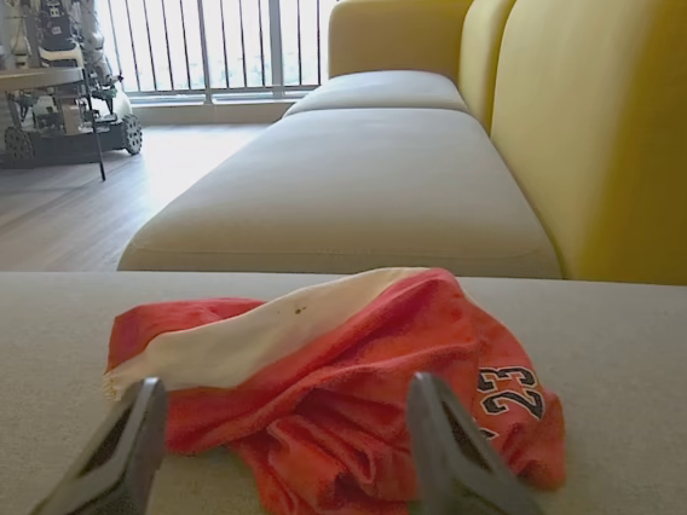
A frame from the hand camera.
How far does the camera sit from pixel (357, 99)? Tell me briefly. Along the camera's viewing axis, pixel (357, 99) is 198.7 centimetres out.
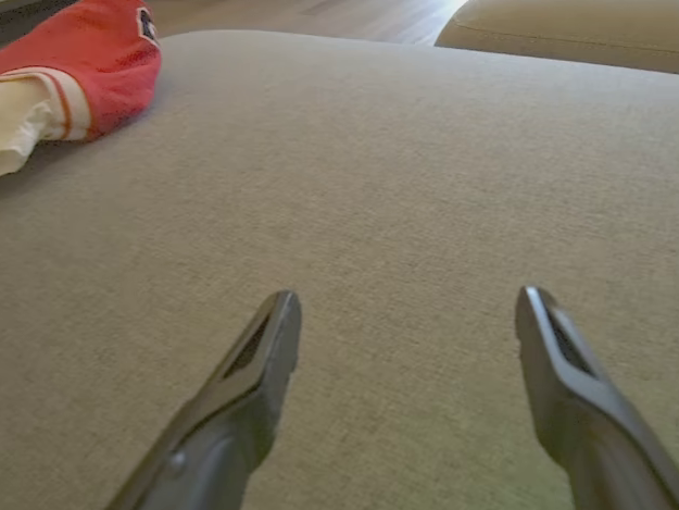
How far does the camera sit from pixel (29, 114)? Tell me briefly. Along the camera's viewing axis, pixel (29, 114) is 30.2 centimetres out.
